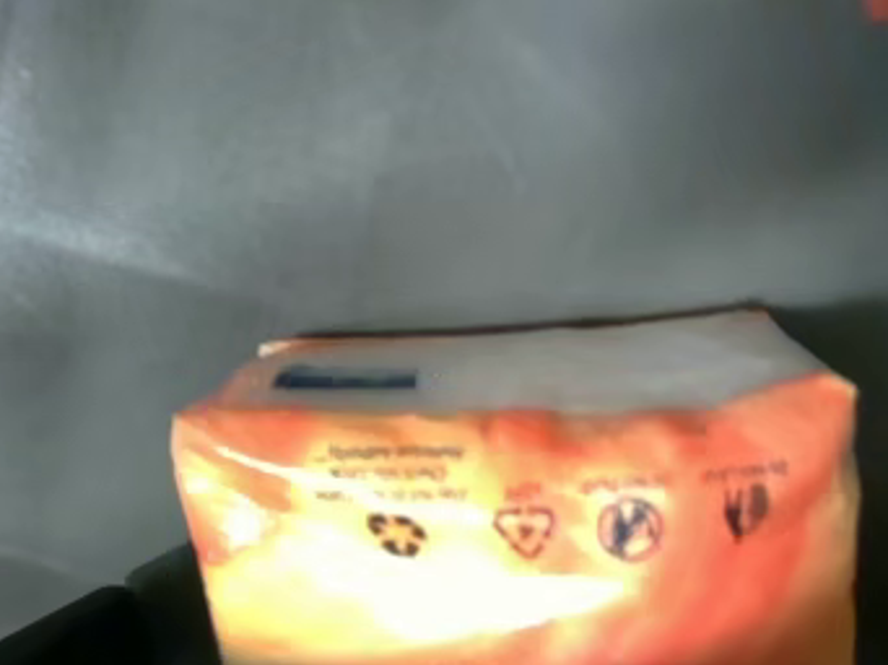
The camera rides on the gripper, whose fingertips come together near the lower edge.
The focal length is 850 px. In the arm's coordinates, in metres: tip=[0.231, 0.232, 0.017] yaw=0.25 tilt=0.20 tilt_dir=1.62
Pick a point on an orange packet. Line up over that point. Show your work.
Orange packet: at (520, 585)
Spot straight below the gripper: (539, 637)
Offset right in the picture ≈ -0.002 m
Offset up in the picture ≈ 0.020 m
Picture right, in the arm's axes = (cos(yaw), sin(yaw)) = (cos(0.25), sin(0.25)) = (0.969, 0.247)
Picture up, in the arm's axes = (-sin(yaw), cos(yaw)) = (-0.247, 0.969)
Move = offset right * picture right + offset up * picture up = -0.002 * (0.969, 0.247) + 0.020 * (-0.247, 0.969) = (-0.007, 0.019) m
Goal = tip + move = (0.231, 0.232) + (-0.007, 0.019) = (0.224, 0.251) m
Distance to move = sqrt((-0.007)^2 + 0.019^2) = 0.02025 m
Lined up to begin with (within 0.02 m)? 0.02025 >= 0.02, so no
